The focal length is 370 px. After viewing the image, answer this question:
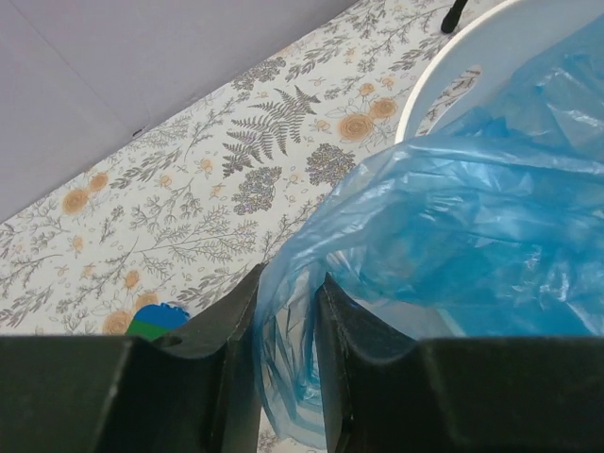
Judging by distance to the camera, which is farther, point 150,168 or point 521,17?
point 150,168

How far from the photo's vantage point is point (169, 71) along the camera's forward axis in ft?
1.588

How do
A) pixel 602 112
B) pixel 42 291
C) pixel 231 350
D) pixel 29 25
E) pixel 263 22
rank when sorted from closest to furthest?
pixel 231 350 → pixel 602 112 → pixel 29 25 → pixel 42 291 → pixel 263 22

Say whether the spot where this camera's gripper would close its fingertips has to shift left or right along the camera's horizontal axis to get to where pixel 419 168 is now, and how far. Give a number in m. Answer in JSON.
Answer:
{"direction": "right", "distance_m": 0.055}

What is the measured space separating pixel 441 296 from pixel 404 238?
1.42 inches

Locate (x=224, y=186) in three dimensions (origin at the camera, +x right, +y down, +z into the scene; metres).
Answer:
(-0.086, -0.053, 0.453)

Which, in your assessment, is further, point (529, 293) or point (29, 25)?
point (29, 25)

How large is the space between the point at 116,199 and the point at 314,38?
1.149 feet

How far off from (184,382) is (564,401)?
1.52 inches

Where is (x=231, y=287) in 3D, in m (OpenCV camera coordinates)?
(-0.068, 0.062, 0.400)

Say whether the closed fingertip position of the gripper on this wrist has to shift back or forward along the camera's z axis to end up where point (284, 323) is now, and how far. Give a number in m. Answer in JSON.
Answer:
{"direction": "back", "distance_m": 0.023}

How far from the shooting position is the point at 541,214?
0.170 m

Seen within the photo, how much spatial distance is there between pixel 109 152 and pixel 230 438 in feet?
1.779

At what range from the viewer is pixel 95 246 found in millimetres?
464

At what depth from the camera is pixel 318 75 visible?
48.8 cm

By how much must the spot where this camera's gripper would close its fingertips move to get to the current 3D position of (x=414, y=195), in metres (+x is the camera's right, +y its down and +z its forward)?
(0.053, -0.033, 0.009)

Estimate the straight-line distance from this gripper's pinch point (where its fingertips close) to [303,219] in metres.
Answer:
0.263

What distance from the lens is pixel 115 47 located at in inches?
16.98

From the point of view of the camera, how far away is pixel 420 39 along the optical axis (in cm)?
47.2

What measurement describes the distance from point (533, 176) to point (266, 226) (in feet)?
0.940

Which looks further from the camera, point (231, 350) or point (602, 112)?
point (602, 112)

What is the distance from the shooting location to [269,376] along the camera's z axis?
0.409 ft

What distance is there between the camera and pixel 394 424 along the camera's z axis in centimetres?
4.2

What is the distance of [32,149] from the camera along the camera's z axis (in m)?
0.470

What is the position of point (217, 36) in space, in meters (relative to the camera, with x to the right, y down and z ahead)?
(-0.101, -0.253, 0.481)

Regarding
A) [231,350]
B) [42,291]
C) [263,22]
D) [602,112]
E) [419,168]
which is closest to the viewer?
[231,350]

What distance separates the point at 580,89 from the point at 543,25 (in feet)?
0.126
